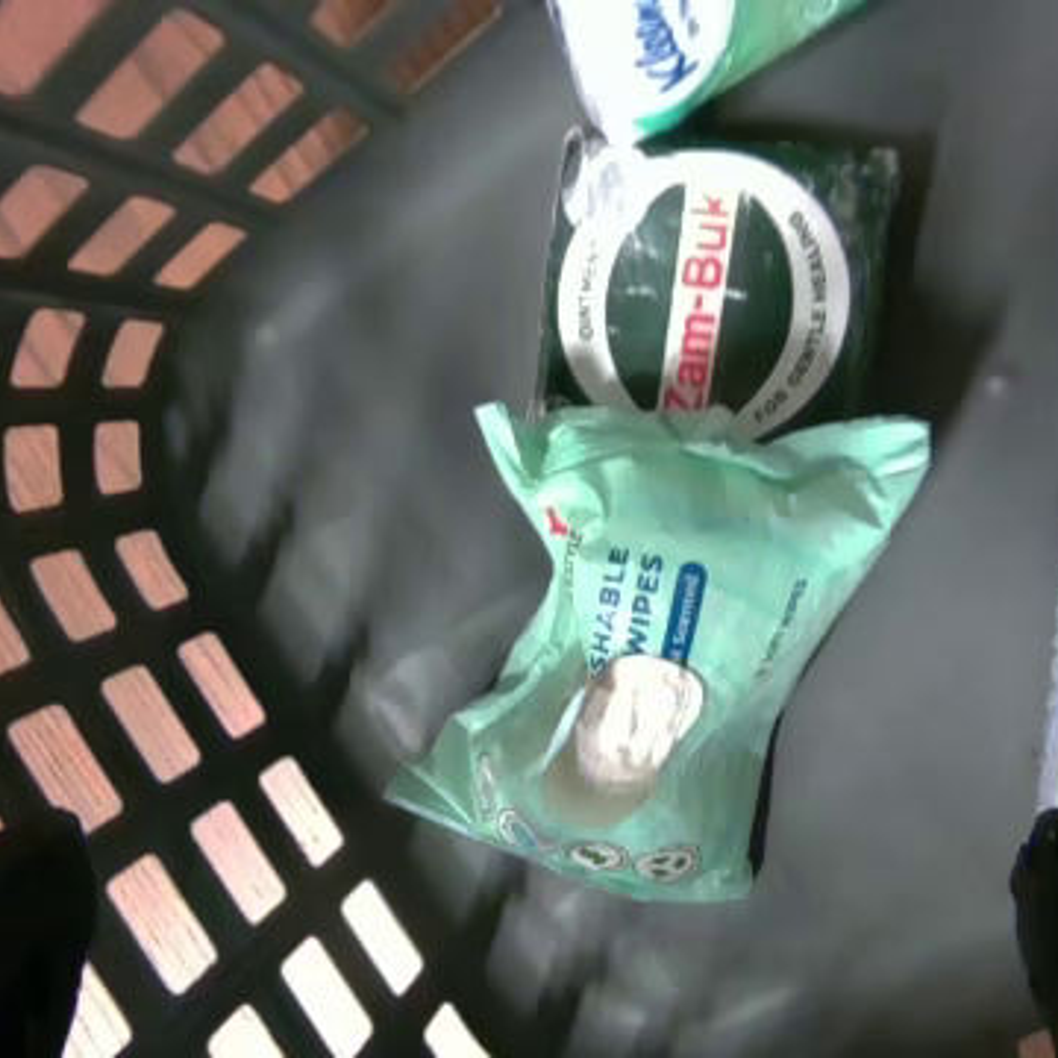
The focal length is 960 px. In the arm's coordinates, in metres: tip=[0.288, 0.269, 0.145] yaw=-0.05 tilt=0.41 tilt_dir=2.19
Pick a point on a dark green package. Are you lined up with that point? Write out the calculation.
Dark green package: pixel (718, 236)
Where the gripper would land: (649, 674)
Offset right in the image ≈ 0.006 m
Offset up in the image ≈ 0.076 m
Image right, in the arm's axes = (cos(yaw), sin(yaw)) = (cos(-0.05), sin(-0.05)) = (0.999, -0.050)
Image up, in the arm's axes = (-sin(yaw), cos(yaw)) = (0.050, 0.999)
Move = offset right * image right + offset up * image up = 0.006 * (0.999, -0.050) + 0.076 * (0.050, 0.999) = (0.010, 0.076) m
Target = tip + move = (0.288, 0.269) + (0.010, 0.076) = (0.298, 0.345) m
Length of the move = sqrt(0.010^2 + 0.076^2) = 0.077 m
Lined up (within 0.02 m)? 0.077 >= 0.02, so no
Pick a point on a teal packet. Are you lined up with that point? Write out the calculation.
Teal packet: pixel (709, 533)
Where the gripper would land: (649, 674)
Offset right in the image ≈ 0.009 m
Offset up in the image ≈ 0.024 m
Image right, in the arm's axes = (cos(yaw), sin(yaw)) = (cos(-0.05), sin(-0.05)) = (0.999, -0.050)
Image up, in the arm's axes = (-sin(yaw), cos(yaw)) = (0.050, 0.999)
Move = offset right * image right + offset up * image up = 0.009 * (0.999, -0.050) + 0.024 * (0.050, 0.999) = (0.010, 0.024) m
Target = tip + move = (0.288, 0.269) + (0.010, 0.024) = (0.298, 0.293) m
Length of the move = sqrt(0.010^2 + 0.024^2) = 0.026 m
Lined up (within 0.02 m)? 0.026 >= 0.02, so no
